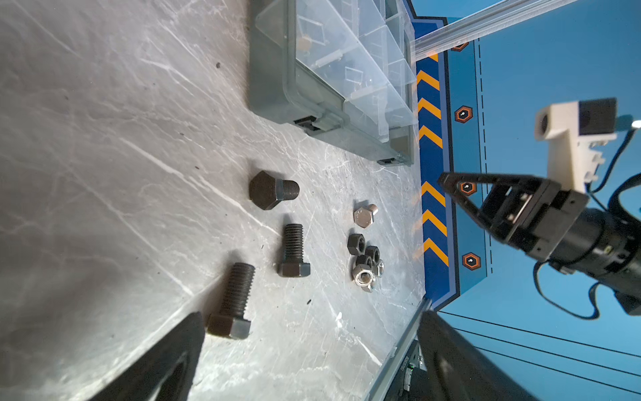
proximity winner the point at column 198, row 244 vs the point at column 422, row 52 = point at column 198, row 244
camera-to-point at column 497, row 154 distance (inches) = 24
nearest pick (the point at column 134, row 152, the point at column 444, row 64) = point at column 134, row 152
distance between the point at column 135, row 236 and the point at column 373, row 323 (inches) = 13
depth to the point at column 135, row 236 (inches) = 4
